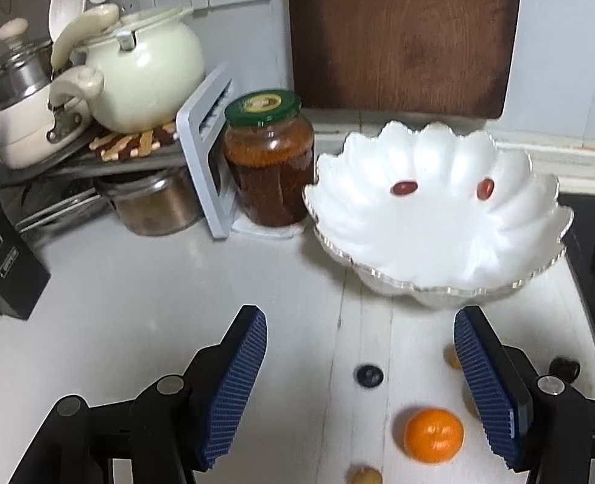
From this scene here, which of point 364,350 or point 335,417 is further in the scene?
point 364,350

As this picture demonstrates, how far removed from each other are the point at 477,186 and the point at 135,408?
0.464m

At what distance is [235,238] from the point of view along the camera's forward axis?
0.453 meters

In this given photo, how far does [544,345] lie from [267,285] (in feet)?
0.933

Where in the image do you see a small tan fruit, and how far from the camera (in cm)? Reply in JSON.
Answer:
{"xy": [363, 479], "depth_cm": 22.5}

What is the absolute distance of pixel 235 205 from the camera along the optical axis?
0.473 meters

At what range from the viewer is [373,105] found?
440 mm

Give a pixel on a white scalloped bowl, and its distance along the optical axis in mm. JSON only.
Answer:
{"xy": [516, 228], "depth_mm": 377}

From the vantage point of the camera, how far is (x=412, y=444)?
230mm

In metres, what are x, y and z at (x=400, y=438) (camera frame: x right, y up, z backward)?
(0.075, -0.157, -0.259)

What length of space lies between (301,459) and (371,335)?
0.432ft

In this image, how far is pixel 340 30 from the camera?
0.384m

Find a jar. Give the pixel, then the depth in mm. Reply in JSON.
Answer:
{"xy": [270, 159], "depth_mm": 376}

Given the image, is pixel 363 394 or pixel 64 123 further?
pixel 64 123

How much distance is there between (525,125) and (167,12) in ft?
1.593

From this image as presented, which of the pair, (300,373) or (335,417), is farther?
(300,373)

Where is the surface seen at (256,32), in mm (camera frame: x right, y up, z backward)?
(-63, 268, -432)

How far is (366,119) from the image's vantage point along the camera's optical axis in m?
0.492

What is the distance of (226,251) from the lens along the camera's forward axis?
438 millimetres

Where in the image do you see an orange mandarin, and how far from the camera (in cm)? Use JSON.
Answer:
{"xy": [434, 433], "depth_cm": 22.6}

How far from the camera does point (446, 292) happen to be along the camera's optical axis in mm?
267

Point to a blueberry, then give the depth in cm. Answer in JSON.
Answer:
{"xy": [368, 376], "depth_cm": 29.1}
